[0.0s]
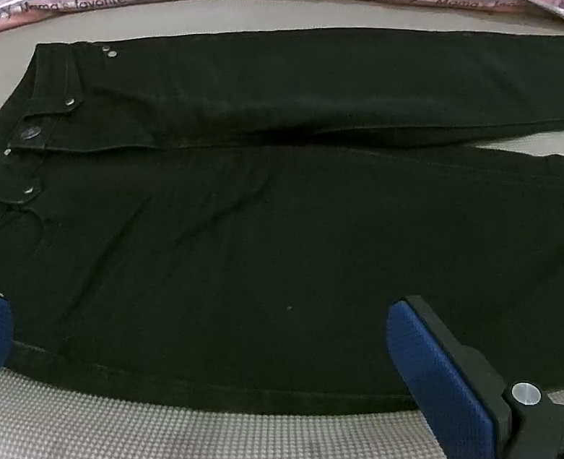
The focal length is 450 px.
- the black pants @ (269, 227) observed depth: 11.2 inches.
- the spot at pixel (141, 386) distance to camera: 8.4 inches.
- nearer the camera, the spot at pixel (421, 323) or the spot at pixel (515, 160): The spot at pixel (421, 323).
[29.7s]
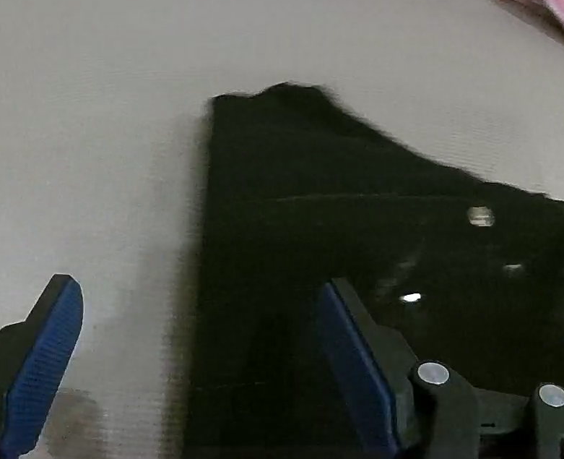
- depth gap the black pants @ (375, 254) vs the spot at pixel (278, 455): 1.4 inches.
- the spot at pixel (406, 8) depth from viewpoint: 13.0 inches.
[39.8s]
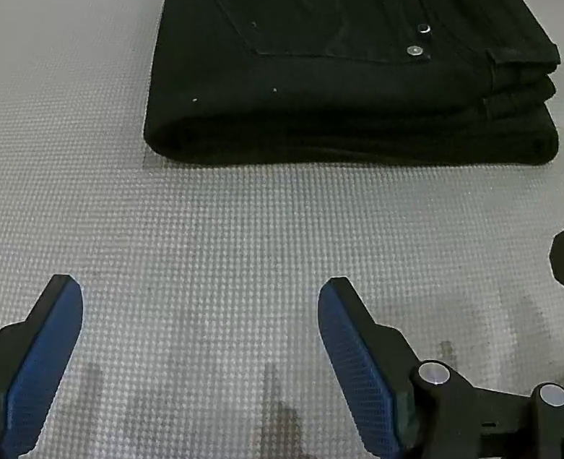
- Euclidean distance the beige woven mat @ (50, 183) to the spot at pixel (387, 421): 8.2 inches.
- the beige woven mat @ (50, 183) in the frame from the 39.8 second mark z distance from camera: 8.5 inches.
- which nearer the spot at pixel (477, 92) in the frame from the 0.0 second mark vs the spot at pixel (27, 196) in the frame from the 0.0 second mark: The spot at pixel (27, 196) in the frame from the 0.0 second mark.
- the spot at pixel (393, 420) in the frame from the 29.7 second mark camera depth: 2.9 inches.
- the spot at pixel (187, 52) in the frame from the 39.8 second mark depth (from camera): 8.9 inches.
